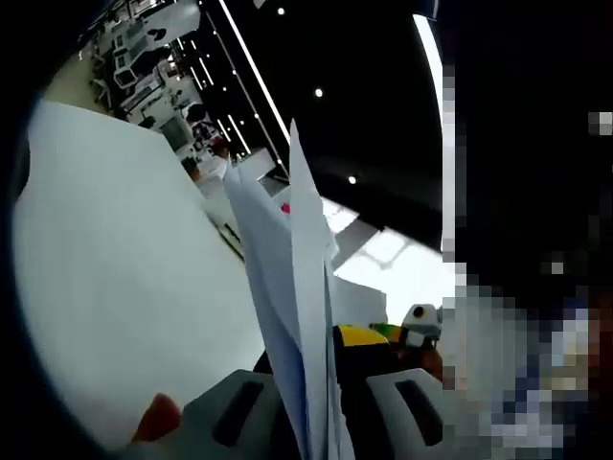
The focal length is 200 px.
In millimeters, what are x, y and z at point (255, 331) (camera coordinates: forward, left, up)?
(323, 127, -182)

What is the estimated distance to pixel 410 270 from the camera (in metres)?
2.806

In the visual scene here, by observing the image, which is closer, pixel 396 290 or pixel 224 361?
pixel 224 361

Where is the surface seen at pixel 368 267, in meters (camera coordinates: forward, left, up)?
(3.136, -0.697, -0.577)

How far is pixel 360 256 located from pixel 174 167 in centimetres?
308.4

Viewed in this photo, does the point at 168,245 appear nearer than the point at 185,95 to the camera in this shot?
Yes

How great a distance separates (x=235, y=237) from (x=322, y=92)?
9.332ft

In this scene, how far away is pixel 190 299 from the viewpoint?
198 mm

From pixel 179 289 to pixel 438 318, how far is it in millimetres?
407

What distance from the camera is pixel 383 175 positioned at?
117.87 inches

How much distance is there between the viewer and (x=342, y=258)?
347.4 cm

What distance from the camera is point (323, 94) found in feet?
8.668

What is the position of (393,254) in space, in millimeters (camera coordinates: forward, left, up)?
(3150, -1118, -372)

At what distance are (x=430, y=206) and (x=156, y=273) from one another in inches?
120.43

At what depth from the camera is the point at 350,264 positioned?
10.904 feet

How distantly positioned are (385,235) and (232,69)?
5.568 metres

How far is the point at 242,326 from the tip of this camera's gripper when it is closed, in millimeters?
240

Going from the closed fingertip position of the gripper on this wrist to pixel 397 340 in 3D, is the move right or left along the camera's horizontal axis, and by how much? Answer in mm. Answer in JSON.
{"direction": "right", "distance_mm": 121}

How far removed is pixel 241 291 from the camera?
0.451 meters

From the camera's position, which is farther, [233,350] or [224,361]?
[233,350]

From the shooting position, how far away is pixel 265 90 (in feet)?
10.572

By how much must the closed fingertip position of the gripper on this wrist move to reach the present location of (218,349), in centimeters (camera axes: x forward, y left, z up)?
(4.9, 11.4, -8.0)

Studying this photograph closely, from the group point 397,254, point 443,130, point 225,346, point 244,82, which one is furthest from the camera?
point 244,82

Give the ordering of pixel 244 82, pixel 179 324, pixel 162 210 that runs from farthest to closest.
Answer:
pixel 244 82 > pixel 162 210 > pixel 179 324

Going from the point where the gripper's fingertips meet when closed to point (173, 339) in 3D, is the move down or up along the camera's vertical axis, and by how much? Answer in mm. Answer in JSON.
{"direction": "down", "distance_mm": 42}

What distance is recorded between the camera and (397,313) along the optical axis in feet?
7.903

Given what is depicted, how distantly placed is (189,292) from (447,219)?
2.484 m
